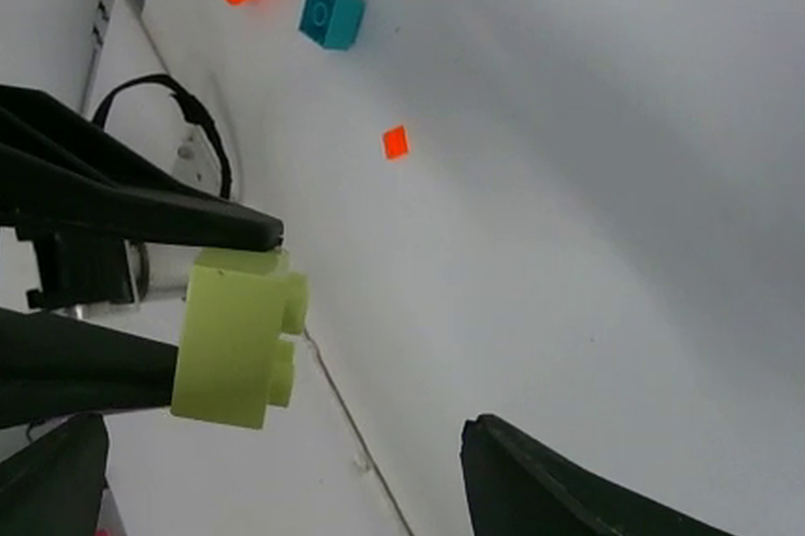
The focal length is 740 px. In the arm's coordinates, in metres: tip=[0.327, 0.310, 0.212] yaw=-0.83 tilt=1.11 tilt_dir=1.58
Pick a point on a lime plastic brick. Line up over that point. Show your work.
Lime plastic brick: at (236, 368)
Where the gripper would land: (787, 305)
Offset right in the image ≈ -0.005 m
Offset up in the image ≈ 0.012 m (as if seen from straight overhead; perspective puts the point's pixel below the landing spot)
Image right, in the arm's axes = (cos(yaw), sin(yaw)) = (cos(-0.83), sin(-0.83)) = (0.675, -0.738)
Image up, in the arm's axes = (-sin(yaw), cos(yaw)) = (0.738, 0.675)
Move = offset right × image right + offset up × image up = -0.005 × (0.675, -0.738) + 0.012 × (0.738, 0.675) = (0.005, 0.012) m
Goal = tip + move = (0.327, 0.310) + (0.005, 0.012) = (0.332, 0.322) m
Distance to move = √(0.005² + 0.012²) = 0.013 m
Lined up before moving (within 0.02 m)? 0.013 < 0.02, so yes
